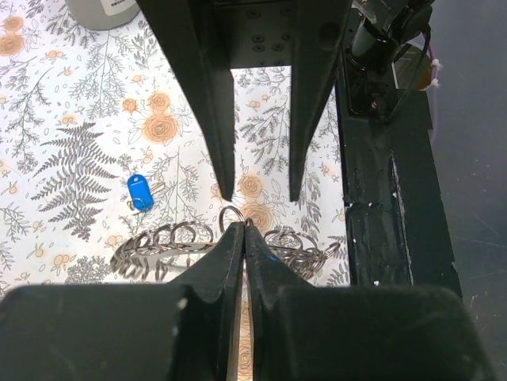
To centre the white bottle seen at (99, 15) in the shot, which way should the camera pan, left or right?
Left

Looking from the bottom of the picture upward, is the white bottle seen at (99, 15) seen later than the blue-tagged key seen at (138, 186)?
Yes

To approach the white bottle seen at (99, 15) from its side facing away from the gripper, should you come in from the right or left, in the camera's view?
Left

Which of the blue-tagged key seen at (138, 186) or the white bottle seen at (99, 15) survives longer if the picture is cropped downward from its top?
The blue-tagged key

Which side of the blue-tagged key seen at (138, 186) is its far side from the gripper, left or right, as the camera sees it?
Left

